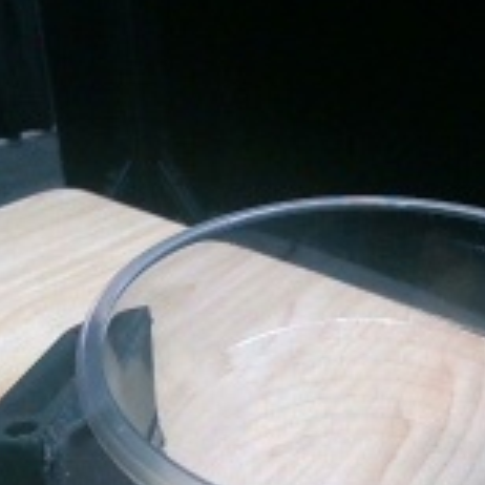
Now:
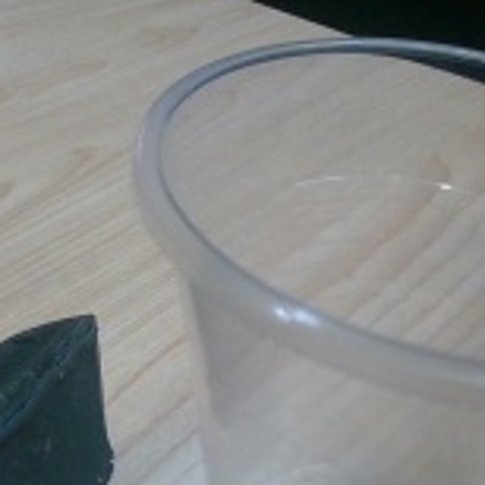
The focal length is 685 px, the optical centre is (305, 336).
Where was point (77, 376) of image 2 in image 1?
on the gripper
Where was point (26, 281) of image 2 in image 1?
out of view
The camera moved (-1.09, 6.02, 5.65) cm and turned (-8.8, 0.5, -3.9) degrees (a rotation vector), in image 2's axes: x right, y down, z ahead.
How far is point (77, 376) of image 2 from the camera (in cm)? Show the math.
Same point in image 1: it moves with the camera, so can't triangulate
Depth by eye ≈ 8.8 cm
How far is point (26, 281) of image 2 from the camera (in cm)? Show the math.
Same point in image 1: out of view, so can't triangulate
Depth by eye ≈ 19.4 cm
